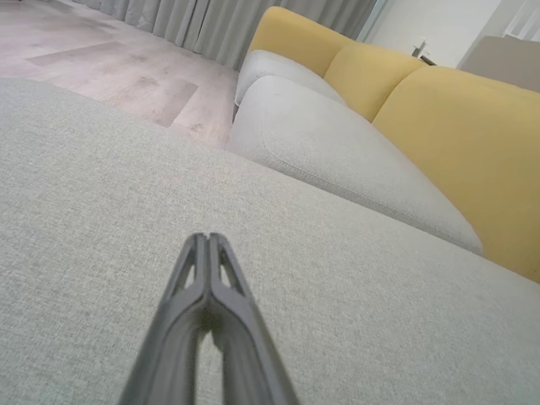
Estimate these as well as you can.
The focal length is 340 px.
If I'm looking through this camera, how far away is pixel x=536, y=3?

167.1 centimetres

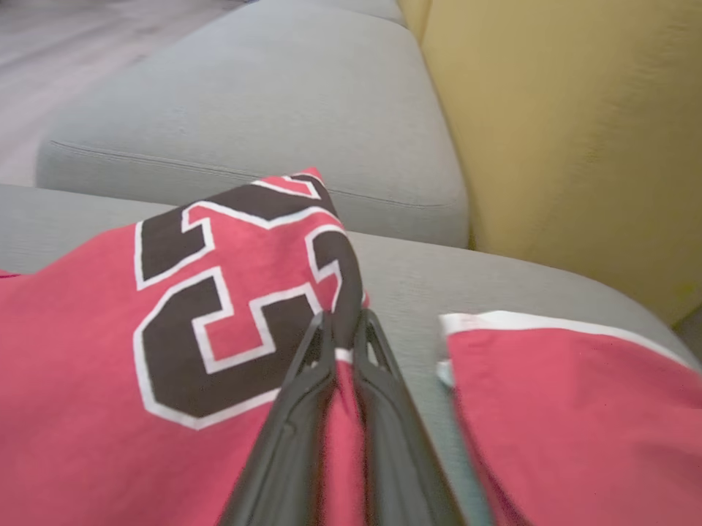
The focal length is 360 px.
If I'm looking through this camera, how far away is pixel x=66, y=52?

151.2 centimetres

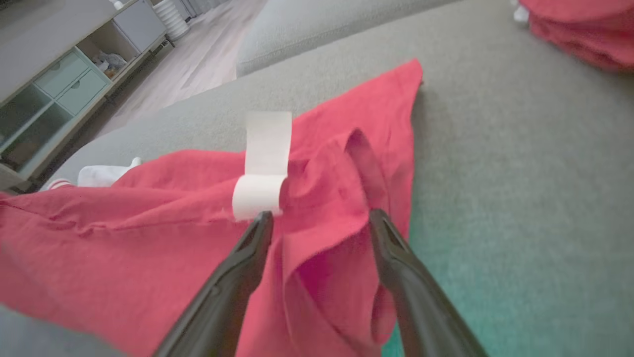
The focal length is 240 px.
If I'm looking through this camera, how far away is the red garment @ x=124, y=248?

16.2 centimetres

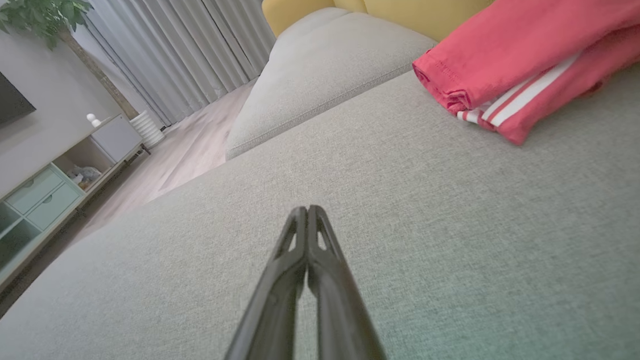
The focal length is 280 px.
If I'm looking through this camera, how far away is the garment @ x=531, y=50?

20.8 centimetres

